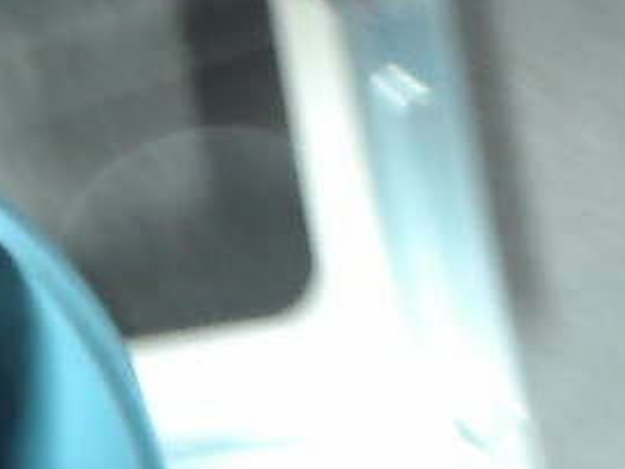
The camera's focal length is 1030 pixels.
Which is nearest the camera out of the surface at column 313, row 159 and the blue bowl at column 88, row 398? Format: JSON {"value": "blue bowl at column 88, row 398"}
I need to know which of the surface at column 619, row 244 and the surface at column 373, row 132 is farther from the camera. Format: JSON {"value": "surface at column 619, row 244"}
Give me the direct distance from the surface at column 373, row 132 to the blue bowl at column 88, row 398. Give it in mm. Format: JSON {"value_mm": 102}
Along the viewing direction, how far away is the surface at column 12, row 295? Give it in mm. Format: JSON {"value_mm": 138}
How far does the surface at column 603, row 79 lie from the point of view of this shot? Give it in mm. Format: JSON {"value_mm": 250}
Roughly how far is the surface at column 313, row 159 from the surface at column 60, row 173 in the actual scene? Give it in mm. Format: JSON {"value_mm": 86}
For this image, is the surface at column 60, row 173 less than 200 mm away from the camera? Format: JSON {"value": false}
